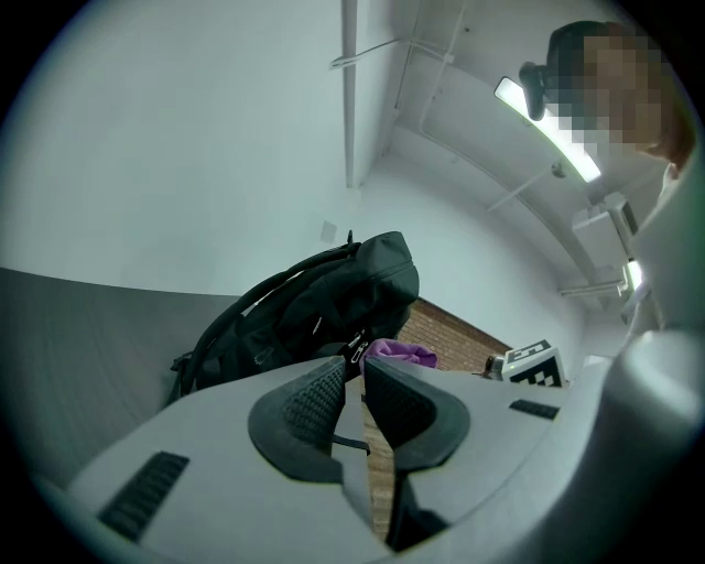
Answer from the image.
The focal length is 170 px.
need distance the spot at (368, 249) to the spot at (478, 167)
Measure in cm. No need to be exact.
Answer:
239 cm
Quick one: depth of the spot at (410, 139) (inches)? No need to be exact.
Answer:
68 in
